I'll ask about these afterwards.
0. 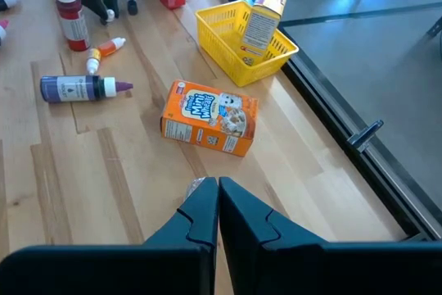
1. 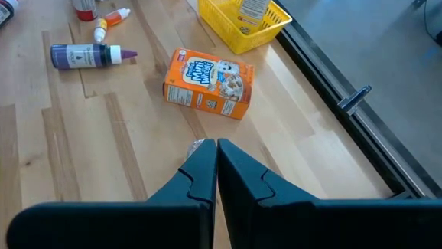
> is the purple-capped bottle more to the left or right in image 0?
Left
